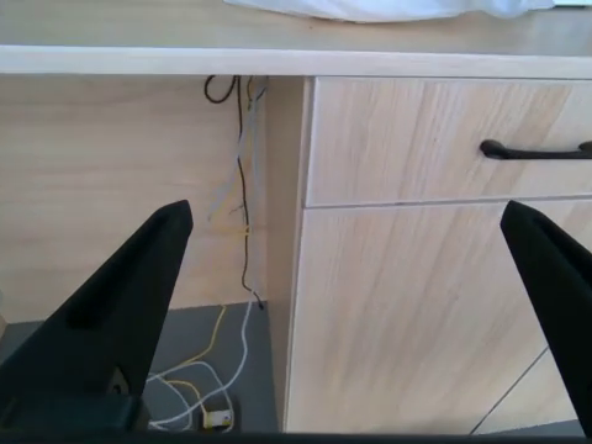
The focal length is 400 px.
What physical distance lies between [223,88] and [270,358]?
2.326 ft

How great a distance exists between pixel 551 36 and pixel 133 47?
32.5 centimetres

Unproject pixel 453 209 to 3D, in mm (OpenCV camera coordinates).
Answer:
(159, -13, 400)

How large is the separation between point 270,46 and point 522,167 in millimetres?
259

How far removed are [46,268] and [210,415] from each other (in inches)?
21.82

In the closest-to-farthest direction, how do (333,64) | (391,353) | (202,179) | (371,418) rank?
(333,64), (391,353), (371,418), (202,179)

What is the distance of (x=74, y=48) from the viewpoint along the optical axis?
10.38 inches

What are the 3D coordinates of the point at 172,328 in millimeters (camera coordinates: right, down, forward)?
(-347, 303, 1166)

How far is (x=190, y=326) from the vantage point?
3.826 ft

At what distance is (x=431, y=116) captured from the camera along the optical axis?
0.32 metres

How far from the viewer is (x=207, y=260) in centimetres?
108.6

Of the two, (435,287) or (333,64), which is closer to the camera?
(333,64)

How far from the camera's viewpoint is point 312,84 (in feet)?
0.97

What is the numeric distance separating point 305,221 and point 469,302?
28.7 centimetres

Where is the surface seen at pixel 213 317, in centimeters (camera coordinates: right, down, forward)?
(-23.3, 27.6, 118.1)

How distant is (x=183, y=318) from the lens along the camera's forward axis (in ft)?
3.87

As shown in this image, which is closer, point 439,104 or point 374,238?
point 439,104

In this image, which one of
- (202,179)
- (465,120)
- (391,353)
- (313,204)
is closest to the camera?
(465,120)

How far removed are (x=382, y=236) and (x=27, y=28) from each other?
33.3 cm

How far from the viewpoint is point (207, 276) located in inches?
44.64

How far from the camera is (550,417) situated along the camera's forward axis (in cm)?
95.8

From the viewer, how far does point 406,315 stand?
1.732 feet

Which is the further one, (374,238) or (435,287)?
(435,287)
